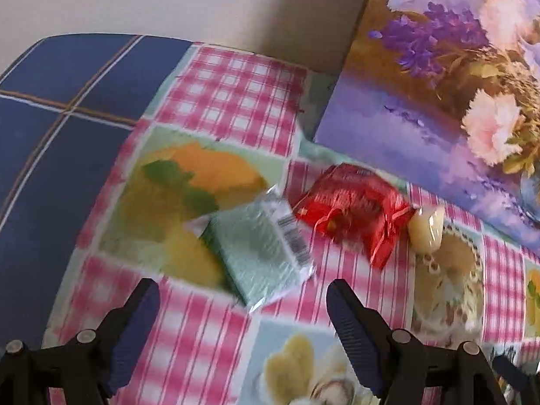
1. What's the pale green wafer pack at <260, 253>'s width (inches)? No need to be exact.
2
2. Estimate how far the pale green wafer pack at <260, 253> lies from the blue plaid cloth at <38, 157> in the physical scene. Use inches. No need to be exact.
9
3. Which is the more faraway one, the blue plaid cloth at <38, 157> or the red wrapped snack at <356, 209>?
blue plaid cloth
